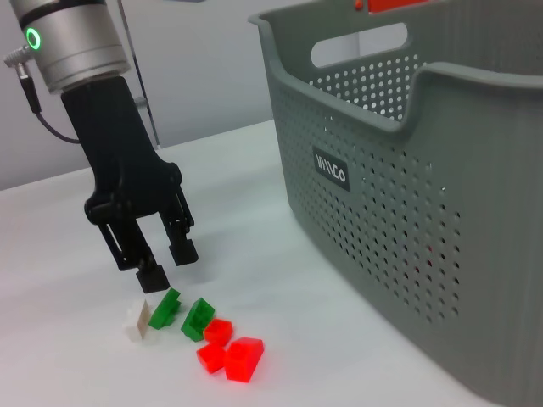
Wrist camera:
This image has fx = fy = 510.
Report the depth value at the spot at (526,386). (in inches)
11
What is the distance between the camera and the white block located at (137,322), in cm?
40
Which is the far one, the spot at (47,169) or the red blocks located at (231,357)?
spot at (47,169)
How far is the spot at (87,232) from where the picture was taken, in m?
0.57
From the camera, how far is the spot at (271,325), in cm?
39
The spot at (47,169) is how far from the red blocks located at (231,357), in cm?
55
